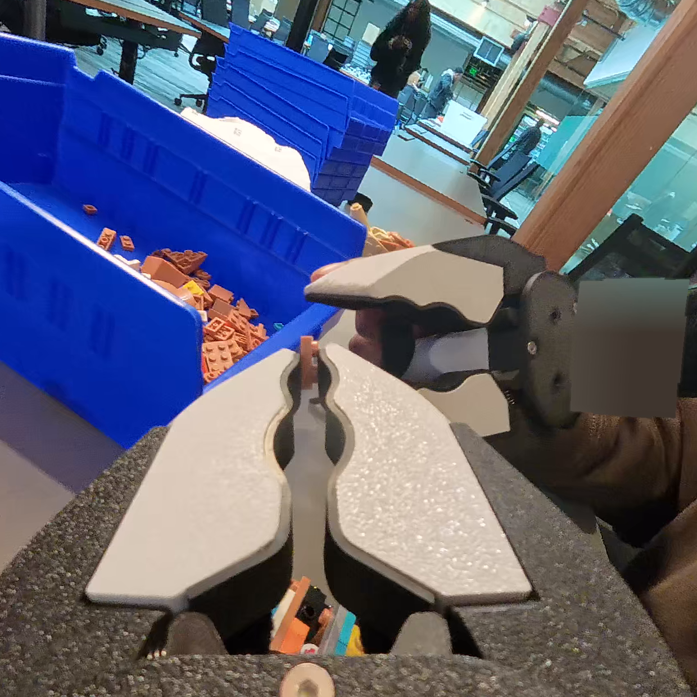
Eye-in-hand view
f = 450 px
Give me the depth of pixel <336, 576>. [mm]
about 72 mm
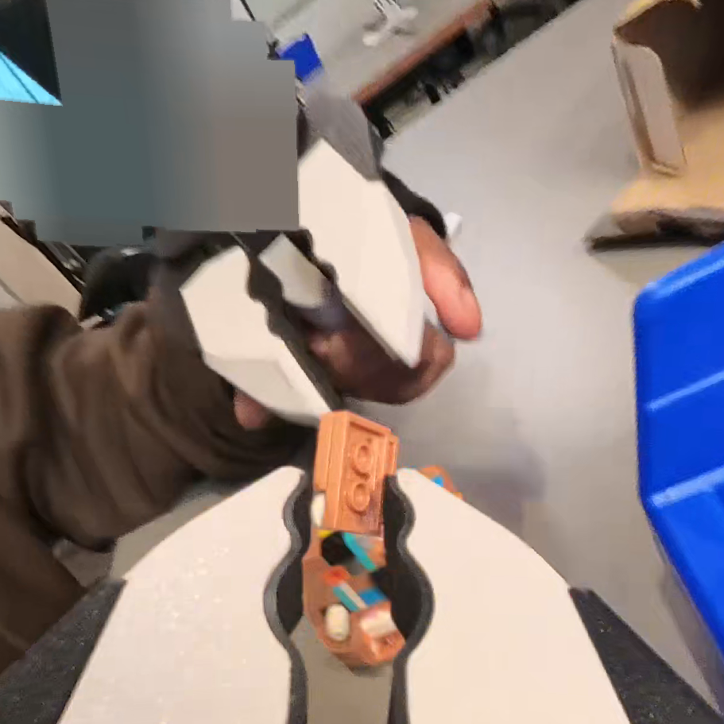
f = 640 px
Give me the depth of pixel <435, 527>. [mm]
about 104 mm
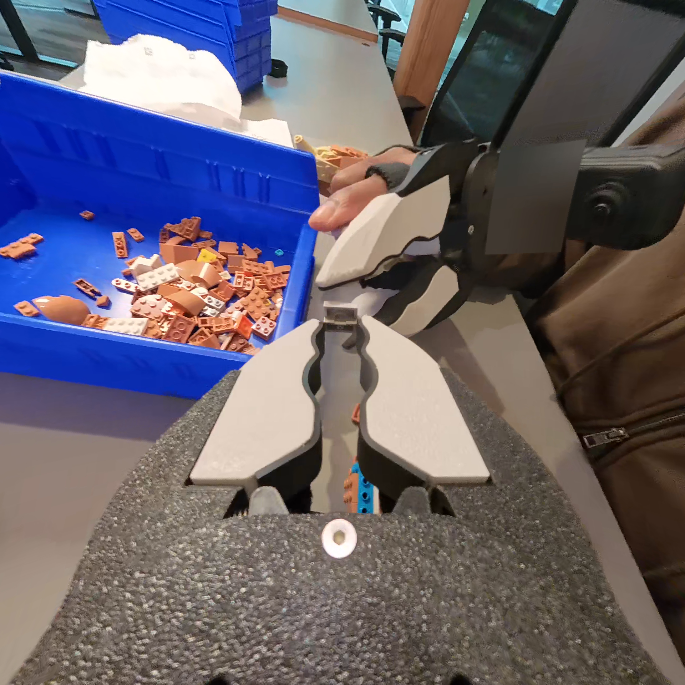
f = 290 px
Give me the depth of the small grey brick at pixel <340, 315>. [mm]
about 135 mm
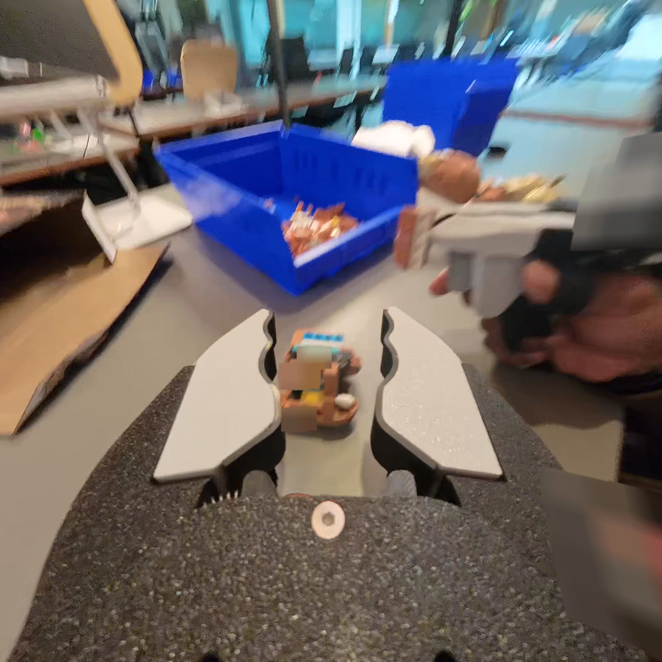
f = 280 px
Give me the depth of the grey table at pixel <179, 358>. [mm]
about 257 mm
